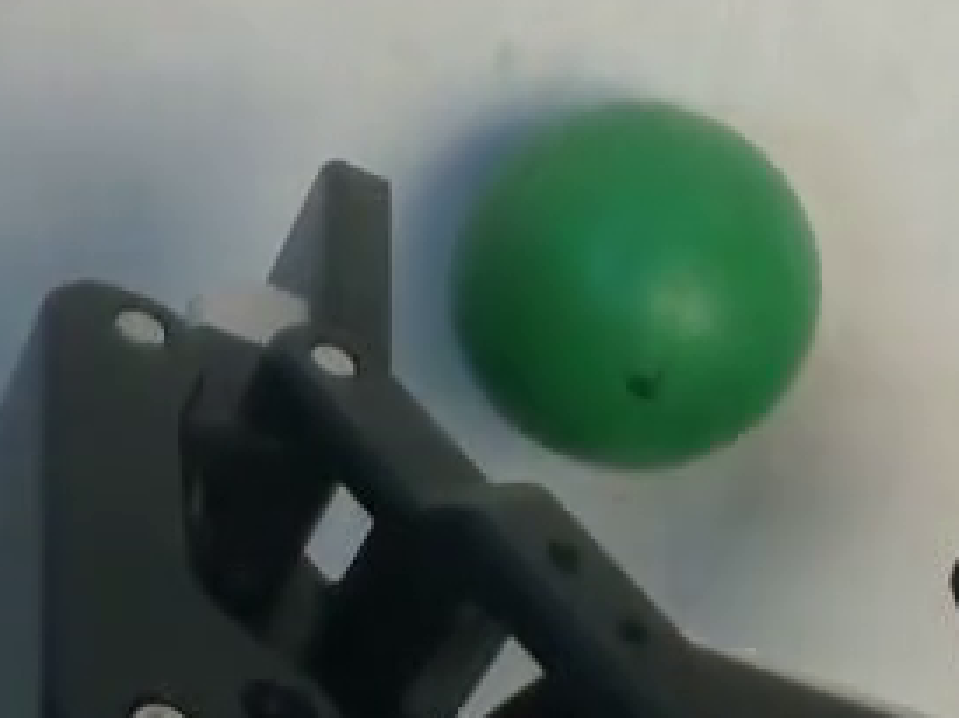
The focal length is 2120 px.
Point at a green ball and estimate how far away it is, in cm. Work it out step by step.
Position in the image: (635, 271)
Endpoints: (510, 415), (767, 158)
Apparent span = √((767 - 510)² + (415 - 158)²) = 363 px
True span ≈ 4.2 cm
Distance from the camera = focal length × true span / apparent span = 2120 × 4.2 / 363 = 24.5 cm
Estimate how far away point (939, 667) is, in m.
0.324
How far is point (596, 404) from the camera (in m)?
0.249
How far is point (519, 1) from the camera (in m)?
0.260
